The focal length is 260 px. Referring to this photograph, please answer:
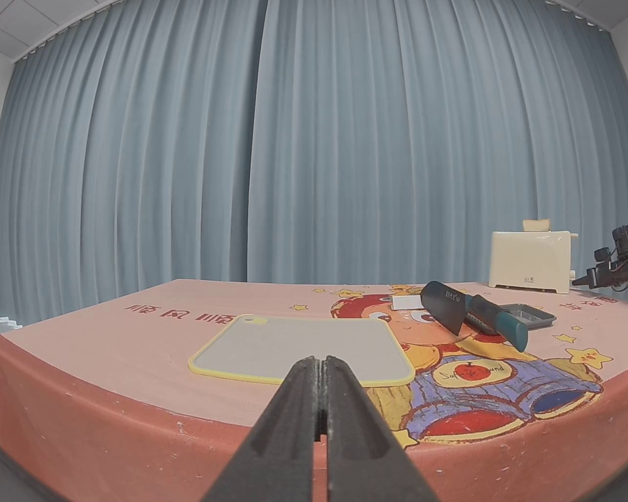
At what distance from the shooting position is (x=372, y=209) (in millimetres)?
1182

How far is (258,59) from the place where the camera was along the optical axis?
1171 millimetres

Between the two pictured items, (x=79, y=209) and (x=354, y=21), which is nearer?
(x=354, y=21)

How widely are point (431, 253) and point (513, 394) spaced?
1100 mm

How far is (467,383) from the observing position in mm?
221

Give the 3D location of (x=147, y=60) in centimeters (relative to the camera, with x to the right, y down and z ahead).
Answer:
(-108.4, -121.7, 119.7)

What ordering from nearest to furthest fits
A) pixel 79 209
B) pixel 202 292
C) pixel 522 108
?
1. pixel 202 292
2. pixel 522 108
3. pixel 79 209

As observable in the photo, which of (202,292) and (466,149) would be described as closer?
(202,292)

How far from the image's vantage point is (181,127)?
120.3cm

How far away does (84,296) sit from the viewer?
4.282 feet

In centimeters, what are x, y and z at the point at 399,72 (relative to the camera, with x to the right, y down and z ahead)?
(46.4, -94.8, 113.5)

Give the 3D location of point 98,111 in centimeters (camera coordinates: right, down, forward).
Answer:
(-145.2, -91.2, 123.0)

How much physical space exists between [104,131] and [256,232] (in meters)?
1.26

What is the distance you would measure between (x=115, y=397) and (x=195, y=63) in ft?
5.50

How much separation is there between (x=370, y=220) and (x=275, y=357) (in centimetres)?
98.6

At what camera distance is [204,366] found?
25.8cm

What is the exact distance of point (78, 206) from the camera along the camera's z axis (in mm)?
1270

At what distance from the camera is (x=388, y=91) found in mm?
1147

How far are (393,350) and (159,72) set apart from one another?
1.81m

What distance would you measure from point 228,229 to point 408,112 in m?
1.07

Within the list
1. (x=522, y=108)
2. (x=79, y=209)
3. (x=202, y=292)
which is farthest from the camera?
(x=79, y=209)

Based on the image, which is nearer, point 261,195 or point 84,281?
point 261,195

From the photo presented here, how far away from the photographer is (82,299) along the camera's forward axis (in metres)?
1.31
